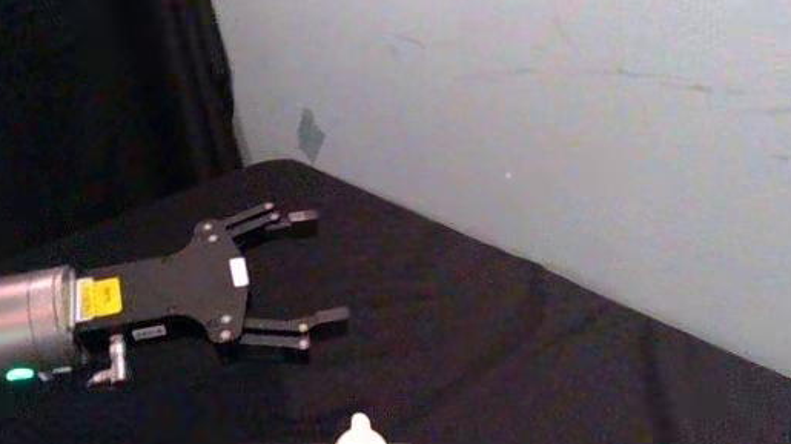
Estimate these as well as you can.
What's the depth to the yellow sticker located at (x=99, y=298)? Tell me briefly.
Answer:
About 33.5 centimetres from the camera.
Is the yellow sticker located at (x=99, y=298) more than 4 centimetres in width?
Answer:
Nope
